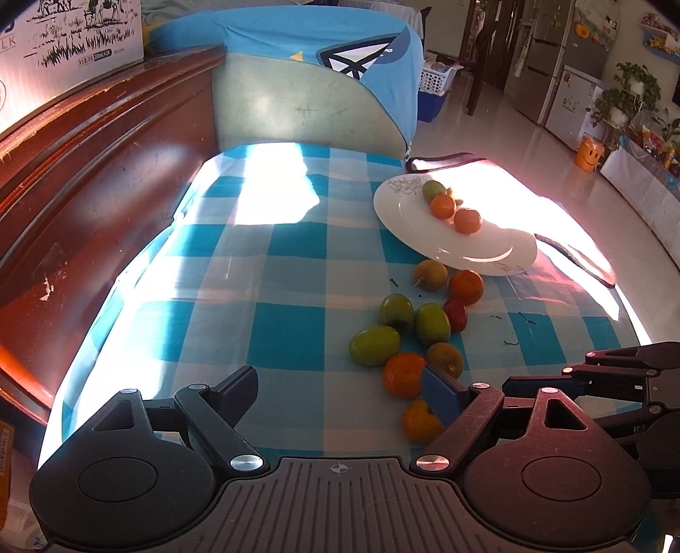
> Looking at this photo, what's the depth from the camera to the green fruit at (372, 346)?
I'd say 21.2 cm.
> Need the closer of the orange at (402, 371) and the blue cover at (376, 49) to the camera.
The orange is nearer.
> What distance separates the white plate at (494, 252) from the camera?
Close to 31.9 cm.
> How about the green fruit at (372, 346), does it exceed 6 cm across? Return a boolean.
false
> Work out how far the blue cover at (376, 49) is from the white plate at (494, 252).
It's about 32.0 cm.
